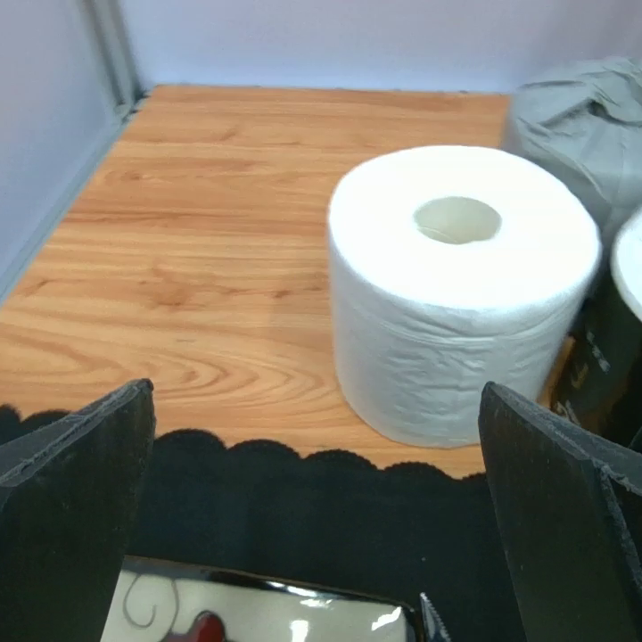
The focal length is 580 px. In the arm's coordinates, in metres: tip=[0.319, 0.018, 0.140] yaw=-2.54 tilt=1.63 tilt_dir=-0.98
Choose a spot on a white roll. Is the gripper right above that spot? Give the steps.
White roll: at (458, 261)
Where the gripper would land: (329, 573)
Gap right in the image ~ 0.054 m
Gap up in the image ~ 0.084 m
Image right, in the arm's axes = (cos(yaw), sin(yaw)) = (cos(-2.54), sin(-2.54)) = (-0.824, -0.566)
Image up, in the arm's axes = (-sin(yaw), cos(yaw)) = (0.566, -0.824)
Move = gap right * image right + gap up * image up = 0.054 * (-0.824, -0.566) + 0.084 * (0.566, -0.824) = (0.003, -0.100) m
New position = tip + move = (0.319, 0.018) + (0.003, -0.100) = (0.322, -0.082) m
Length of the move = sqrt(0.003**2 + (-0.100)**2) = 0.100 m
Lined up (within 0.02 m)? 0.100 >= 0.02, so no
